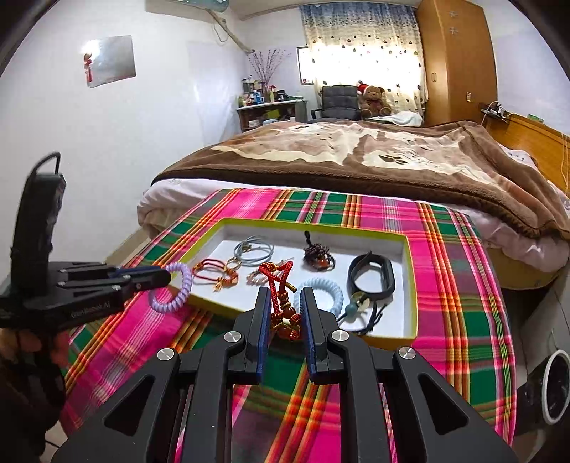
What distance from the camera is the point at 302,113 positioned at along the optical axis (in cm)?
221.7

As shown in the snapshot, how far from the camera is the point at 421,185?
454 mm

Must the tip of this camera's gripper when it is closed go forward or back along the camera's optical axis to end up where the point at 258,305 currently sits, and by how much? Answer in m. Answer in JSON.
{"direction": "back", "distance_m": 0.030}

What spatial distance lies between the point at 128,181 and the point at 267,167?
3.806ft

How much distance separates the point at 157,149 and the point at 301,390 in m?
1.745

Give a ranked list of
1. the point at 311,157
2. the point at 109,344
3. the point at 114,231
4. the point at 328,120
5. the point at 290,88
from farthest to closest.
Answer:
the point at 290,88, the point at 328,120, the point at 114,231, the point at 311,157, the point at 109,344

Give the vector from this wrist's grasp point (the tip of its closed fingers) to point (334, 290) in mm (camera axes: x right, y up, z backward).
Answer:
(54, -19, -100)

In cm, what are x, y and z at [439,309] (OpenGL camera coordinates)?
(17.3, -7.8, -18.8)

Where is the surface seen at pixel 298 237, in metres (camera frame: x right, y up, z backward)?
(0.021, 0.003, -0.307)

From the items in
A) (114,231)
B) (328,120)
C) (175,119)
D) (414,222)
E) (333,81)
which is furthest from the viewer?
(333,81)

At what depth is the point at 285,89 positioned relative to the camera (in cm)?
224.6

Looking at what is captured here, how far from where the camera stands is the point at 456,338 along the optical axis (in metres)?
0.155

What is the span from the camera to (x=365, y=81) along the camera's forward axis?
1.891 metres

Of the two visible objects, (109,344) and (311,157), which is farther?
(311,157)

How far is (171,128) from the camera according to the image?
56.30 inches

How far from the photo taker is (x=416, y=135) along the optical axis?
1153 millimetres

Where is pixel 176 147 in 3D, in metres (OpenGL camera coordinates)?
(-0.872, 0.756, -1.536)

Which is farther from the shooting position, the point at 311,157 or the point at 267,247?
the point at 311,157

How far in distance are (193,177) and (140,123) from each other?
102.2 centimetres

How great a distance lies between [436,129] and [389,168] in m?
1.226

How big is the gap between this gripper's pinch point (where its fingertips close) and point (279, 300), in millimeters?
7

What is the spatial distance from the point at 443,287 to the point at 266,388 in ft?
0.742

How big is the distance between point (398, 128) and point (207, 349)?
6.168 ft

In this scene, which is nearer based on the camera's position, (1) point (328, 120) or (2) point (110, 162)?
(2) point (110, 162)

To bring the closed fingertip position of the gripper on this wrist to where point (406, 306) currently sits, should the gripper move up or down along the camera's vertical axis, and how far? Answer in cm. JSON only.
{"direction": "down", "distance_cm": 3.3}

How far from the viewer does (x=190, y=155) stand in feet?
2.925

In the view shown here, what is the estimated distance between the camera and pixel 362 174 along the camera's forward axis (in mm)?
526
